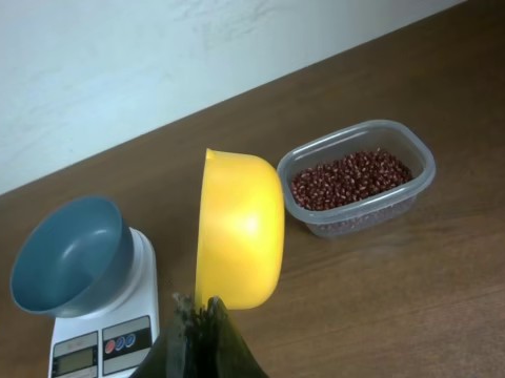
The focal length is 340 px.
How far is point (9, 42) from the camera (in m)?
0.580
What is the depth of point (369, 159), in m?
0.420
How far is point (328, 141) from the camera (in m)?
0.429
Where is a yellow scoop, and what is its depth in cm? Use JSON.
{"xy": [241, 229], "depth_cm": 10.9}
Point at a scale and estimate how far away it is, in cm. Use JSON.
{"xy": [103, 340], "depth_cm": 42.4}
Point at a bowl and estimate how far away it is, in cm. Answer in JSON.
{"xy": [73, 264], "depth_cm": 50.0}
